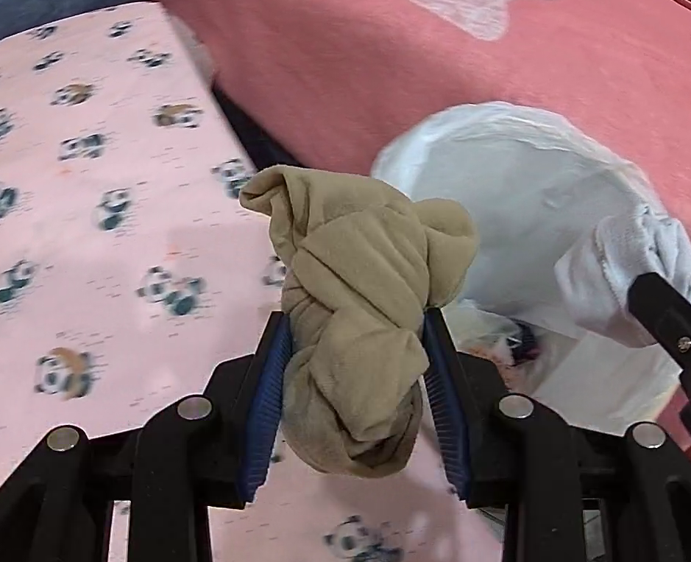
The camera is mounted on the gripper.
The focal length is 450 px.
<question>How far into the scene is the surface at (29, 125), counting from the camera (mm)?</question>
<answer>About 275 millimeters.</answer>
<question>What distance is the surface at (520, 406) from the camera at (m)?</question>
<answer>0.076 meters.</answer>
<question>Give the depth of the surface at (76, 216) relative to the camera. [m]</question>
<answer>Estimated at 0.249 meters.</answer>
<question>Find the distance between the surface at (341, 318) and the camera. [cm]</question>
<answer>The camera is 10.7 centimeters from the surface at (341, 318).</answer>
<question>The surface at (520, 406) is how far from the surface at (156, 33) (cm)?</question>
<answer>I'd say 43.1 centimeters.</answer>
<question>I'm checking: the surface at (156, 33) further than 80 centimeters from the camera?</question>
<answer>No</answer>
